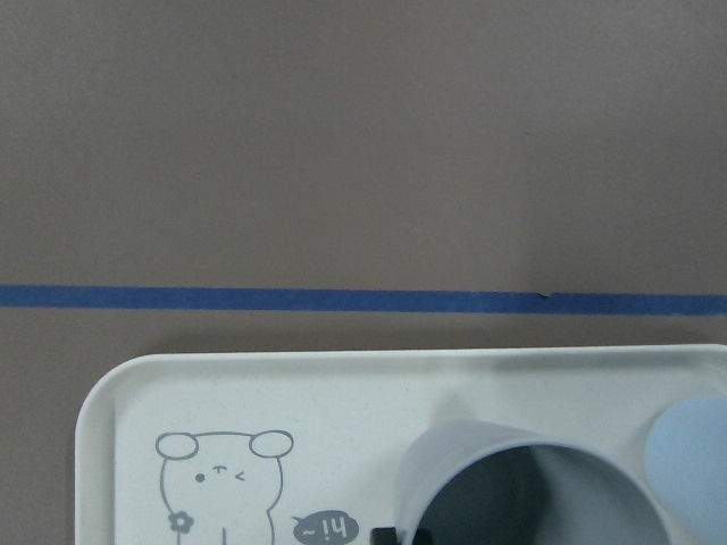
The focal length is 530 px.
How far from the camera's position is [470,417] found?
0.776 ft

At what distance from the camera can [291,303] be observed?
240 millimetres

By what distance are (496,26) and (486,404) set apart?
0.177m

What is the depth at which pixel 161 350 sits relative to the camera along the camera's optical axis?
0.237m

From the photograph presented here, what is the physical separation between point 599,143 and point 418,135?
0.280ft

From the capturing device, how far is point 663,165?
249 mm

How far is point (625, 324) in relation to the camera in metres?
0.244

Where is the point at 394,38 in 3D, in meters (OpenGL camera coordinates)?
(0.014, 0.112, -0.248)

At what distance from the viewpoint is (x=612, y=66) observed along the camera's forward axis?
25.1 centimetres

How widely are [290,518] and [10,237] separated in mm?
178

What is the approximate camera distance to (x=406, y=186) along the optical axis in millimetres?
245

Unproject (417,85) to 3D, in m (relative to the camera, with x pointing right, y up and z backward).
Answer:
(0.025, 0.089, -0.248)

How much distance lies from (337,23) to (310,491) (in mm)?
215

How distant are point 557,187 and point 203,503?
0.704ft

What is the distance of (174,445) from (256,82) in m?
0.169

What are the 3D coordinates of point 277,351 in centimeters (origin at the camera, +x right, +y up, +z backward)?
(-3.9, -3.4, -23.9)

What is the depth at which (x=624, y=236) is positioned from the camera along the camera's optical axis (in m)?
0.247

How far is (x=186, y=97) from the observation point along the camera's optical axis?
9.61 inches
